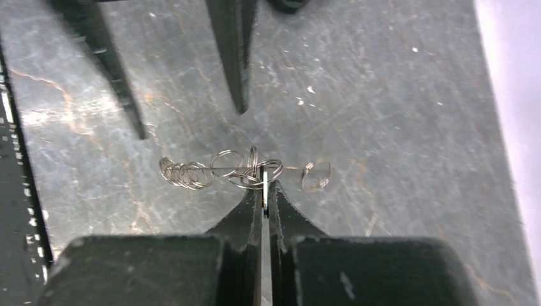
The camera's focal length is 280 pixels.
1. Say the depth of the spot at (316, 116). Use centimeters. No need to be exact. Say it as you would aloud.
thirty-nine centimetres
2. Say the depth of the spot at (438, 176). Use centimeters. No need to be exact. Say it as you would aloud.
forty-five centimetres
3. Say the depth of the spot at (341, 164). Use centimeters. No need to be exact. Say it as you would aloud.
forty centimetres
4. Say the depth of the spot at (26, 19). Use centimeters. No need to be exact. Say it as you would aloud.
thirty-one centimetres
5. Say the depth of the spot at (388, 102). Use centimeters. No need to be exact. Say it as you would aloud.
forty-three centimetres
6. Say the depth of the spot at (286, 111). Use centimeters. No need to be exact. Say it as you would aloud.
thirty-eight centimetres
7. Let me know the depth of the spot at (123, 36). Use centimeters. No need to be exact. Say it as you would aloud.
thirty-three centimetres
8. Could you tell me how far apart the spot at (438, 176) and the spot at (286, 111) really are (centimeters)? No need to be exact. Say it as you would aloud.
twenty-eight centimetres
